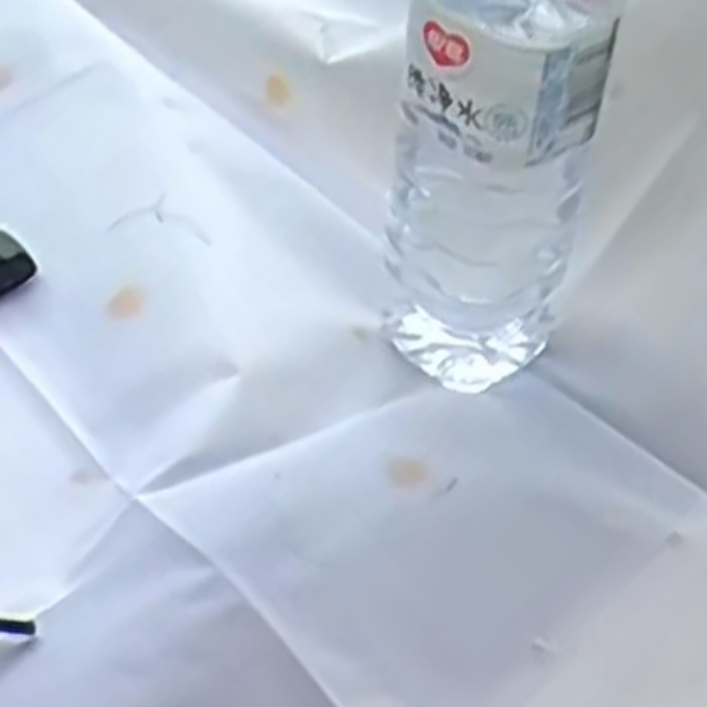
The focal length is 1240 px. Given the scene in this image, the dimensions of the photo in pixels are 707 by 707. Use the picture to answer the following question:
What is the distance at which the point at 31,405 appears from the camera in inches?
17.26

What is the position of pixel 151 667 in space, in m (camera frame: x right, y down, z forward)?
(-0.054, 0.084, 0.340)

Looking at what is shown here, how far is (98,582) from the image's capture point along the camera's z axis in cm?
37.6

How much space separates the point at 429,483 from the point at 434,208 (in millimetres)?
110

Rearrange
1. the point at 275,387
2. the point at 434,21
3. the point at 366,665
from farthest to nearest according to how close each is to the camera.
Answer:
the point at 275,387
the point at 434,21
the point at 366,665

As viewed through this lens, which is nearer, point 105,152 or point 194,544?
point 194,544

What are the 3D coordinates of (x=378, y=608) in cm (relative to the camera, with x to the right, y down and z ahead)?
(0.7, 7.2, 35.8)

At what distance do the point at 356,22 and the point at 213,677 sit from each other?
0.334 m

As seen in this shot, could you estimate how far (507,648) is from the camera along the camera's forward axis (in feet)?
1.172

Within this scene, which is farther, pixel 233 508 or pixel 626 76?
pixel 626 76

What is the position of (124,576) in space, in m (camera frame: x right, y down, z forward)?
(-0.068, 0.066, 0.375)

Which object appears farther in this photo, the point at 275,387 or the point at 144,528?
the point at 275,387

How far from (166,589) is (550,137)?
0.181 metres

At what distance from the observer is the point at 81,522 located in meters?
0.397

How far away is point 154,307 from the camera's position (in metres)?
0.465

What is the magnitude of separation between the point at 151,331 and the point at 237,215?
0.066 metres

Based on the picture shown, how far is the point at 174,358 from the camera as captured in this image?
1.470 ft

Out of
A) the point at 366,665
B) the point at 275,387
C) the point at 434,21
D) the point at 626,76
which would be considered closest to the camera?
the point at 366,665

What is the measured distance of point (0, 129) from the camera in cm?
54.7

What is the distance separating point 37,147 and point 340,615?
275mm

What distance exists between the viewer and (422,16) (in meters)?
0.384

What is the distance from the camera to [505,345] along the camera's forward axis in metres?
0.488

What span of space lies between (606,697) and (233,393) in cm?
16.1
